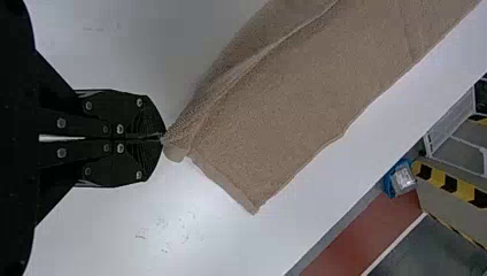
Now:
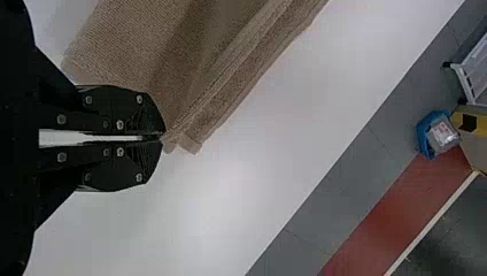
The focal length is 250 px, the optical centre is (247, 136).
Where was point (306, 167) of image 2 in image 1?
[321, 220]
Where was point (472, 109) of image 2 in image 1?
[429, 162]
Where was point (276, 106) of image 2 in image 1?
[313, 180]
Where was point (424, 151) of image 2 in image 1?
[387, 190]
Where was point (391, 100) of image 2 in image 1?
hidden
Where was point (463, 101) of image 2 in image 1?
[422, 153]
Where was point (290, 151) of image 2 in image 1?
[314, 209]
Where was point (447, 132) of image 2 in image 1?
[407, 178]
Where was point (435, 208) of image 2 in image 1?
[389, 241]
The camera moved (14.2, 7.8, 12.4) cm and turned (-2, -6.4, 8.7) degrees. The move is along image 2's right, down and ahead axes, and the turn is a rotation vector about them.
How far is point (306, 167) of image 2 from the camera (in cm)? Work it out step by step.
In image 1: (321, 220)
Lens distortion: small
Without the rotation = (321, 220) rotated by (2, 6.4, -8.7) degrees = (363, 199)
Parallax in x = 363 - 306 = 57 px
Pixels from centre = 363 - 247 = 116 px
Depth = (focal length * move right - pixels from centre * move ahead) / parallax = (250 * 14.2 - 116 * 12.4) / 57 = (3550 - 1438.4) / 57 = 2111.6 / 57 = 37.0 cm
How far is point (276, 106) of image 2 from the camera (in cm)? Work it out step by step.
In image 1: (313, 180)
Lens distortion: small
Without the rotation = (313, 180) rotated by (2, 6.4, -8.7) degrees = (349, 160)
Parallax in x = 349 - 276 = 73 px
Pixels from centre = 349 - 247 = 102 px
Depth = (focal length * move right - pixels from centre * move ahead) / parallax = (250 * 14.2 - 102 * 12.4) / 73 = (3550 - 1264.8) / 73 = 2285.2 / 73 = 31.3 cm
